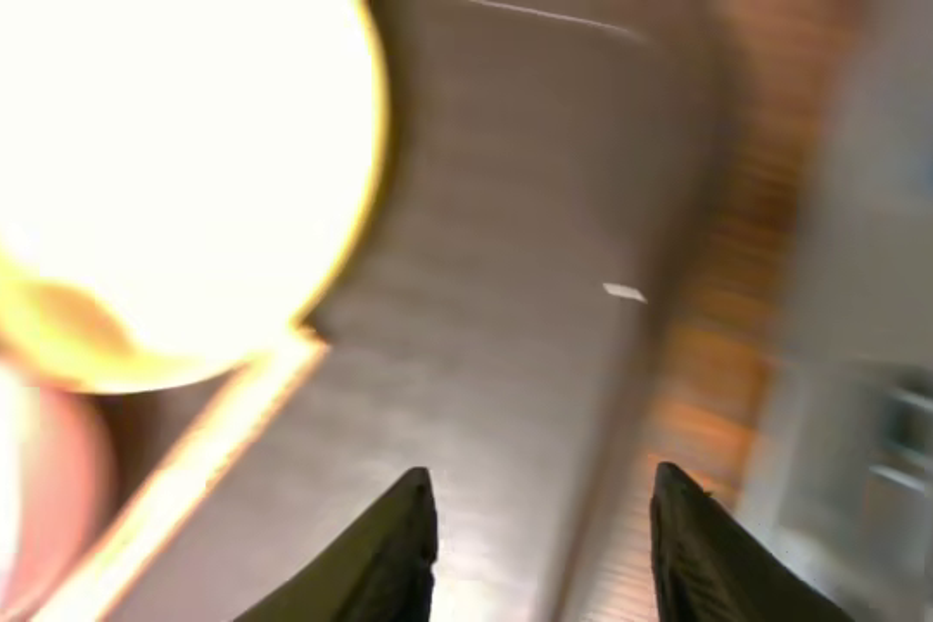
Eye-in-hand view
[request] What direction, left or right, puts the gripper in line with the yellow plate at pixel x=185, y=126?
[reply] left
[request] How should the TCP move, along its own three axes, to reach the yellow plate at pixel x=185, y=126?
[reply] 13.6 cm left; 4.6 cm up; 15.4 cm forward
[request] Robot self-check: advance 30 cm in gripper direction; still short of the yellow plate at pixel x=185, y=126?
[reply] nope
